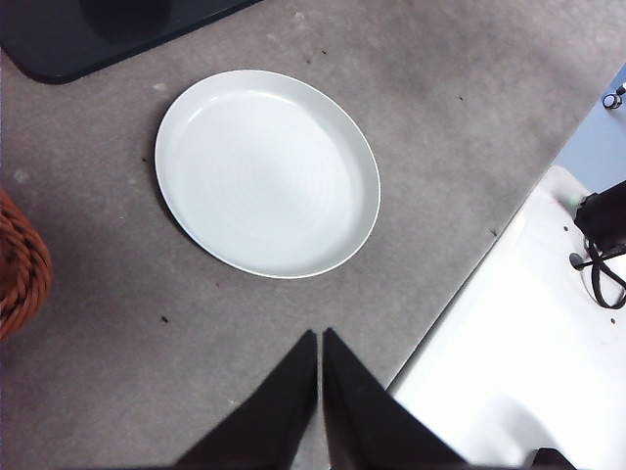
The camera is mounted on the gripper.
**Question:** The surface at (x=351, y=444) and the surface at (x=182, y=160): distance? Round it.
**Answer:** 30 cm.

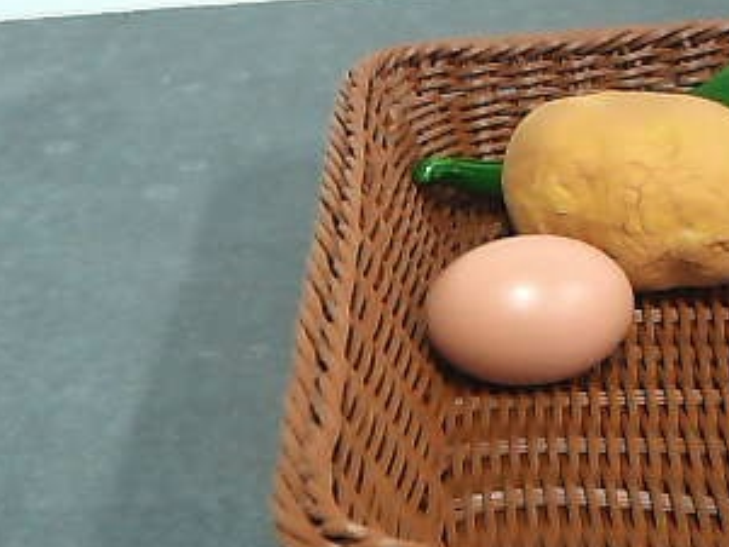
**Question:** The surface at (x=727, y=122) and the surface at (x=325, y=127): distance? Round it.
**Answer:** 24 cm.

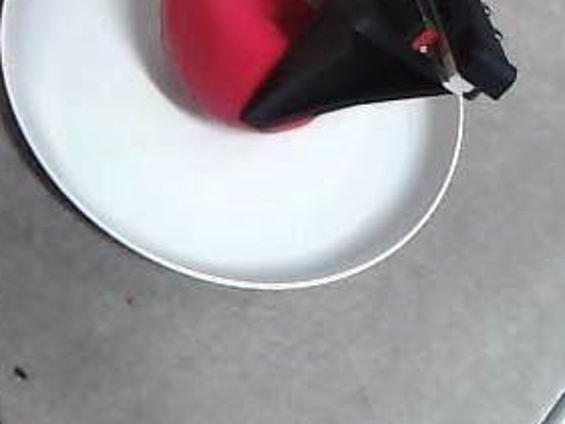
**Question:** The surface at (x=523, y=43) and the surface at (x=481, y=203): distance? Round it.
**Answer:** 9 cm.

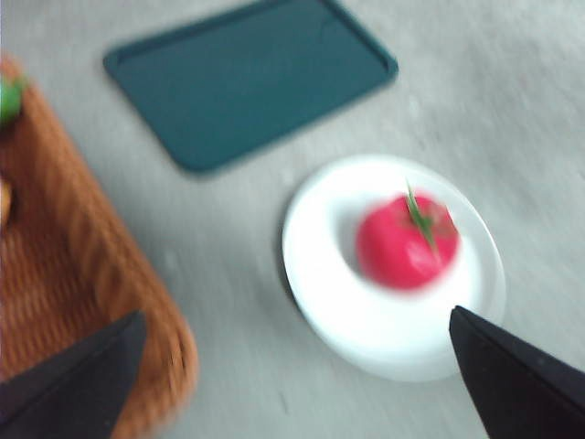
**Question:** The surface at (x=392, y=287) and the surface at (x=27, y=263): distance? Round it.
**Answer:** 26 cm.

